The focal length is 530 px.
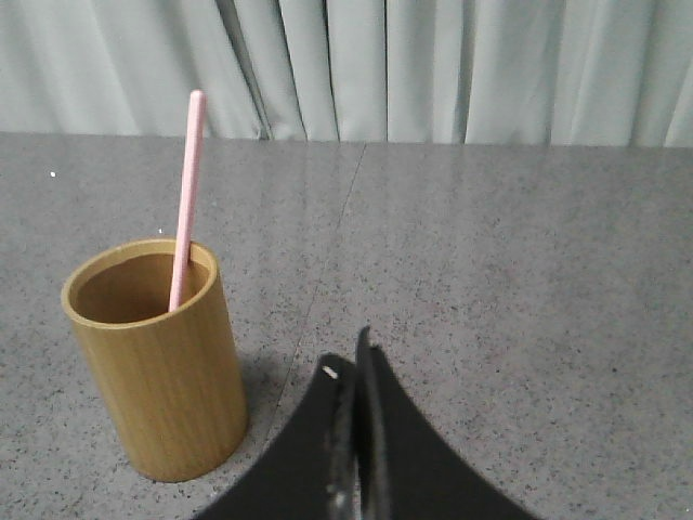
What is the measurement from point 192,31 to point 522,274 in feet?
1.811

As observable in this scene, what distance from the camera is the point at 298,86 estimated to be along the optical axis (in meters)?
0.740

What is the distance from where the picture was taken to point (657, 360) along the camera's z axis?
1.303ft

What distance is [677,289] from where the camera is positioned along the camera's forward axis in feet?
1.520

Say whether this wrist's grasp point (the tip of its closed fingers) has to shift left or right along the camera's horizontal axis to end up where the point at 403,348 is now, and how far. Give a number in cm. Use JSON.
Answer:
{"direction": "right", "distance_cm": 4.4}

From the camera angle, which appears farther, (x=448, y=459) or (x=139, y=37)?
(x=139, y=37)

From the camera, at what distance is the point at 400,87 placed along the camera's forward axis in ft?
2.353

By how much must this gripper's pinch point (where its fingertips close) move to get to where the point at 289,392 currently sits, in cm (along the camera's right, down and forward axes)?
(-4.2, 7.3, 27.0)

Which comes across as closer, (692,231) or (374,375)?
(374,375)

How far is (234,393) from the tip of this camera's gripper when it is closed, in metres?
0.232

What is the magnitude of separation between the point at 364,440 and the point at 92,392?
0.365 m

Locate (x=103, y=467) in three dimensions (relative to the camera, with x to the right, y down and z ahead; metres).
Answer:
(-0.153, 0.140, 0.343)

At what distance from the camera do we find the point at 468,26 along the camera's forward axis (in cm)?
68.0

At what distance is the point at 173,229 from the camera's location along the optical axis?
23.08 inches

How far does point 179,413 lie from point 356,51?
0.542m

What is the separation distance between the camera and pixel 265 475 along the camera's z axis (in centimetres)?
7.1

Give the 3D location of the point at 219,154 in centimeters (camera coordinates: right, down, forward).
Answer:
(-17.5, -13.1, 75.3)

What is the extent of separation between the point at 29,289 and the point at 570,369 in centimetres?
47.8

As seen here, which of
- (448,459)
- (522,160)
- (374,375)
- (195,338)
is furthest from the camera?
(522,160)

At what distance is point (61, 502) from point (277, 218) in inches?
13.53

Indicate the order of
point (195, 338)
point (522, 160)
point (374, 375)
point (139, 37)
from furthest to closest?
point (139, 37), point (522, 160), point (195, 338), point (374, 375)

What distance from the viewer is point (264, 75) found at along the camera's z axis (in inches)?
28.90

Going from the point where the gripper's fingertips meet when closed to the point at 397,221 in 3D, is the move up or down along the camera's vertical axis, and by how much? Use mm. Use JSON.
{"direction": "up", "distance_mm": 60}

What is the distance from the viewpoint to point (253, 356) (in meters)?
0.419

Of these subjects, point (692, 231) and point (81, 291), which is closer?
point (81, 291)

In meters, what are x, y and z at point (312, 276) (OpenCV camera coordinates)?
(-0.029, 0.028, 0.503)

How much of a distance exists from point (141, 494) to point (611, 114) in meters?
0.677
